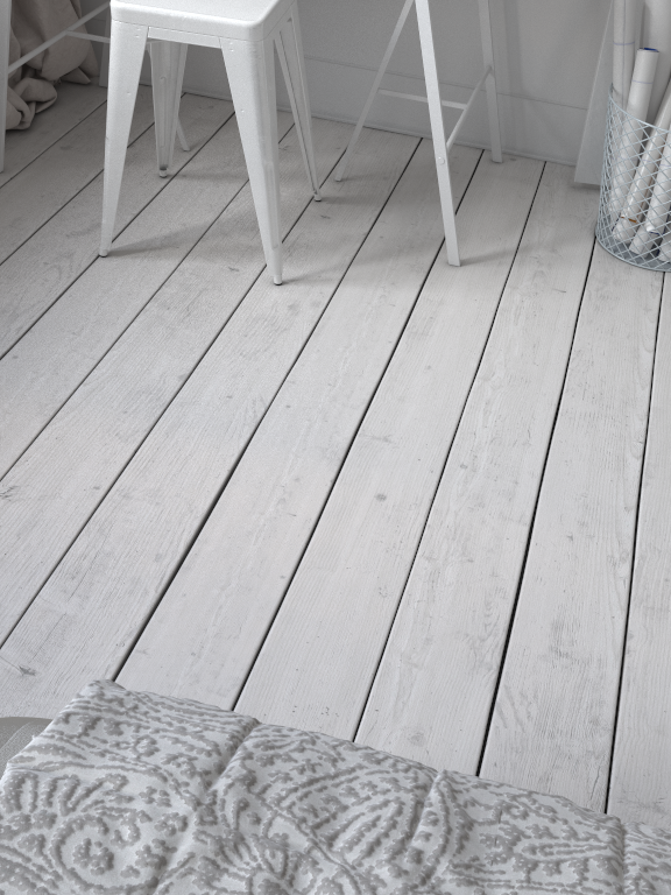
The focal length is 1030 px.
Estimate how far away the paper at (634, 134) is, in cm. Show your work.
Opposite edges: (649, 48), (613, 220)
Actual size ≈ 40.0 cm
Apparent size = √((649 - 613)² + (220 - 48)²) = 176 px
Distance = focal length × actual size / apparent size = 1030 × 40.0 / 176 = 234.1 cm
